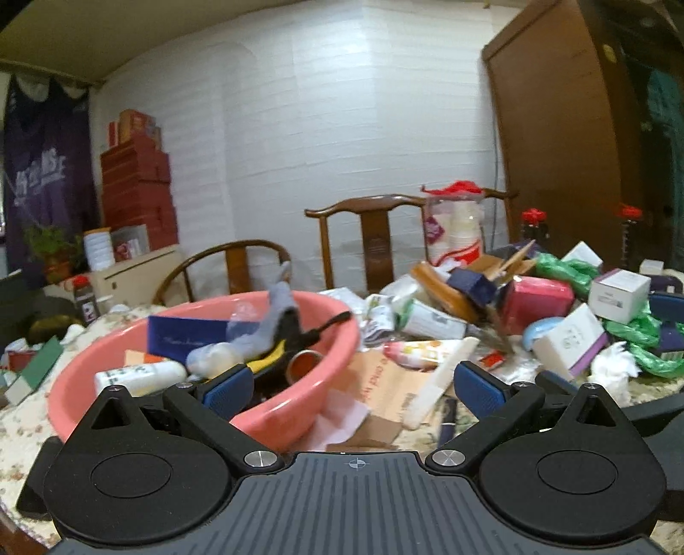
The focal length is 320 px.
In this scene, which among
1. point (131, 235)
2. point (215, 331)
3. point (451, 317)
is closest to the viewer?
point (215, 331)

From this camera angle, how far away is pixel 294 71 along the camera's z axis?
4.281 ft

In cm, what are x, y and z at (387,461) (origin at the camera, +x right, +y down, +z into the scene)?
(0.7, 3.7, 6.1)

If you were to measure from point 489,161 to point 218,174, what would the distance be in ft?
4.631

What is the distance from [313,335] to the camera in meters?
0.316

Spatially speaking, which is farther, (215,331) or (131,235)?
(131,235)

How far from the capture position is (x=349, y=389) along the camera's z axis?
343mm

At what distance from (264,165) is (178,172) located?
1.697 ft

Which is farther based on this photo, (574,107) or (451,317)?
(574,107)

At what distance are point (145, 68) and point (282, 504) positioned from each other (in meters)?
2.204

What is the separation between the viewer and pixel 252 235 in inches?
61.37

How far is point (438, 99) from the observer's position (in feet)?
4.493

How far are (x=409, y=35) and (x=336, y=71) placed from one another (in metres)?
0.456

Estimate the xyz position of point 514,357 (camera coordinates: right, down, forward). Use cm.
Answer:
(21.0, 9.0, 37.7)

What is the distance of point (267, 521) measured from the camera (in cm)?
4.2

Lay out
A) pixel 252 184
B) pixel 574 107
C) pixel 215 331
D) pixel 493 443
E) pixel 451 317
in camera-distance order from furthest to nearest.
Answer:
pixel 252 184 → pixel 574 107 → pixel 451 317 → pixel 215 331 → pixel 493 443

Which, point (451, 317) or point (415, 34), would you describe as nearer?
point (451, 317)

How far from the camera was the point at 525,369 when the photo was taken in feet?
1.127

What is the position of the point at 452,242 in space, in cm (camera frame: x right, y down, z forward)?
(20.7, -9.9, 65.3)

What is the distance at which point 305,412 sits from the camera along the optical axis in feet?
0.818

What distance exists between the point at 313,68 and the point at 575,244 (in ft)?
4.704

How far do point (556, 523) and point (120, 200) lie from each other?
1667mm

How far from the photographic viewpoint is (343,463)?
60 mm
